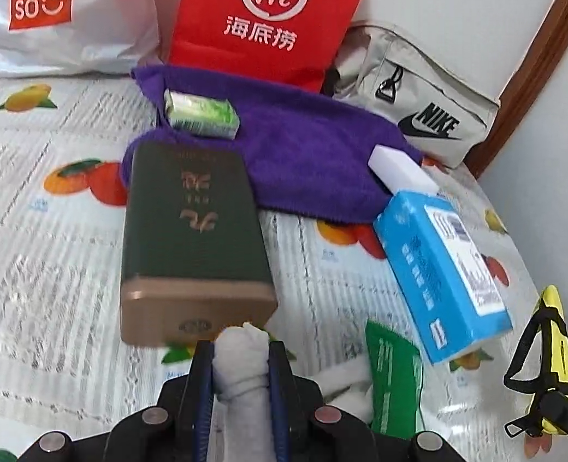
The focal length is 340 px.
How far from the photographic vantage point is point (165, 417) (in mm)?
67

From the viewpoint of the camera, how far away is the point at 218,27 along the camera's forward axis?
0.39m

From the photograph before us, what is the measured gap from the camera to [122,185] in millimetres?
251

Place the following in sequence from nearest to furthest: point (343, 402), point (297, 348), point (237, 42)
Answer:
1. point (343, 402)
2. point (297, 348)
3. point (237, 42)

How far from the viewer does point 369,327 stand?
23.5 cm

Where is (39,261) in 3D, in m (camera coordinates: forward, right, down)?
(0.182, -0.163, 0.017)

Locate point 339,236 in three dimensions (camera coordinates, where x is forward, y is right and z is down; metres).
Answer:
(0.316, 0.053, 0.005)

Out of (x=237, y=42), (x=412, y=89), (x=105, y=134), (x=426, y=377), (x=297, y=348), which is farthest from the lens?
(x=412, y=89)

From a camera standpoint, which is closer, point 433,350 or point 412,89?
point 433,350

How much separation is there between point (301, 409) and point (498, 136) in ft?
2.84

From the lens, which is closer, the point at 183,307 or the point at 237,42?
the point at 183,307

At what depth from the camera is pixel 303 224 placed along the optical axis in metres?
0.31

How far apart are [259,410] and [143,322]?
92mm

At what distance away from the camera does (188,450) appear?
0.06 metres

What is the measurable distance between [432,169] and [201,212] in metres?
0.49

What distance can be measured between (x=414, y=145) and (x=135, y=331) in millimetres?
532

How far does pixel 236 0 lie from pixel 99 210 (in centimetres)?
32.6

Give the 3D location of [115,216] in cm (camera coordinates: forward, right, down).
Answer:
(23.1, -12.6, -1.3)

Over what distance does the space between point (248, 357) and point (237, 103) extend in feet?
1.20

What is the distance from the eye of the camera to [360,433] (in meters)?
0.07

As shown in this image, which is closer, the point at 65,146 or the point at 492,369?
the point at 65,146

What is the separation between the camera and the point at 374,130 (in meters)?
0.48

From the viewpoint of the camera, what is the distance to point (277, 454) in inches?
2.86
